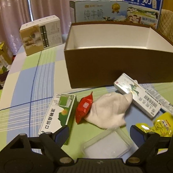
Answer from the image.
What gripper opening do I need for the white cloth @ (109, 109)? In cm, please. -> 7.2
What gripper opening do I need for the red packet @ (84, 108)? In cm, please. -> 2.7
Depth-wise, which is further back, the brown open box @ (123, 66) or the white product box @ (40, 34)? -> white product box
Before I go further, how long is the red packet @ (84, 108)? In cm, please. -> 7.4
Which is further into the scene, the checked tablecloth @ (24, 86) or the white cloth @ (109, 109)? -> checked tablecloth
